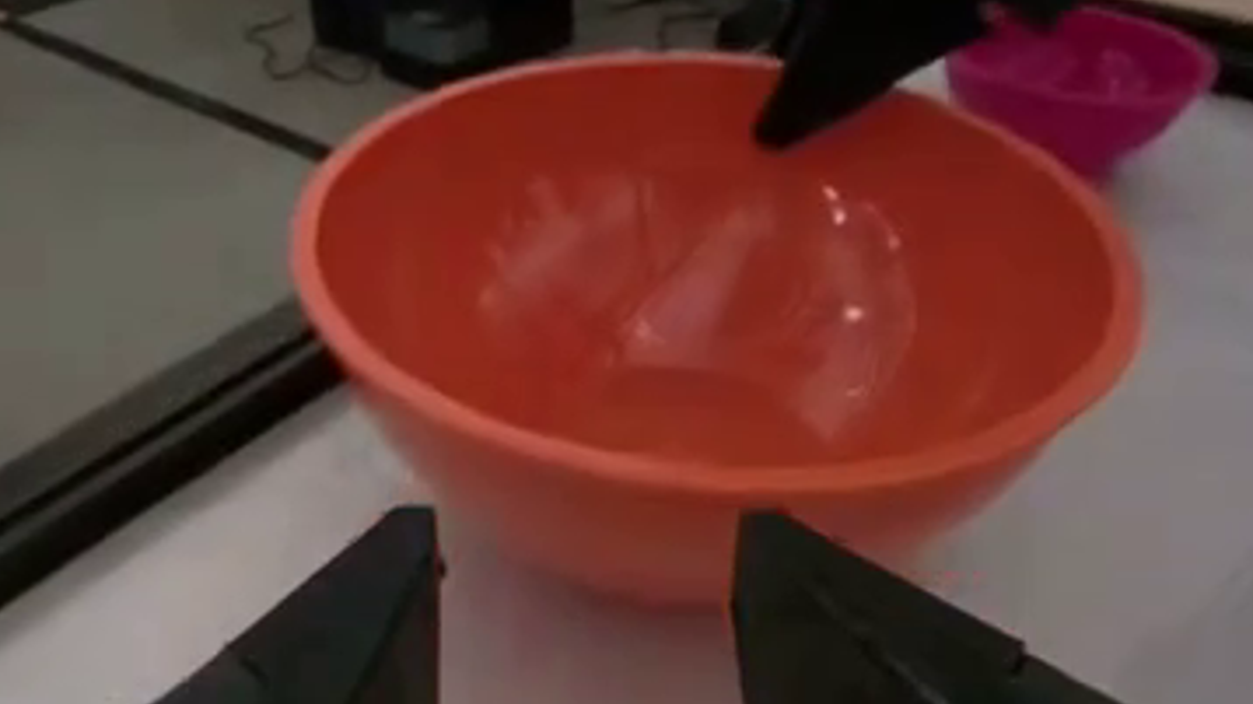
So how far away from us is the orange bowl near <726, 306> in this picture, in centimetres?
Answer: 38.9 cm
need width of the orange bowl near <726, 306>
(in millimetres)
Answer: 191 mm
